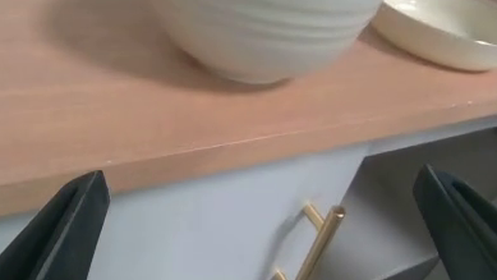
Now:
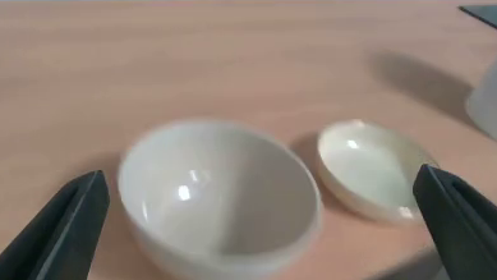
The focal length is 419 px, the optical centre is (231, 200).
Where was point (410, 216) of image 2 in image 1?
[485, 59]
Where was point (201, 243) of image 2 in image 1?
hidden
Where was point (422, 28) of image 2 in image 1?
out of view
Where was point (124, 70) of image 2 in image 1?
out of view
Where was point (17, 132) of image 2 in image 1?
out of view
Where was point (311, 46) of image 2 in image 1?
out of view
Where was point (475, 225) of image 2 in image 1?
on the gripper
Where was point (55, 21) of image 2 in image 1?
out of view
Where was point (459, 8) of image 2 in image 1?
out of view
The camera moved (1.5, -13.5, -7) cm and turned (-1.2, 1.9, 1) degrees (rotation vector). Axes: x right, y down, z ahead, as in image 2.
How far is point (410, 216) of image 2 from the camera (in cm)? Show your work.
Match in image 1: (485, 59)
Lens distortion: small
Corrected for the turn = (485, 59) rotated by (1.2, -1.9, -1) degrees = (466, 48)
Disparity in y = 48 − 216 = -168 px
Pixels from centre = 48 − 200 = -152 px
Depth = (focal length × move down − pixels from centre × move ahead) / disparity = (419 × (-13.5) − (-152) × (-7)) / (-168) = (-5656.5 − 1064) / (-168) = -6720.5 / (-168) = 40.0 cm
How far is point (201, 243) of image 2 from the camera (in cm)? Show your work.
Match in image 1: hidden, so can't triangulate
Depth ≈ 33.9 cm
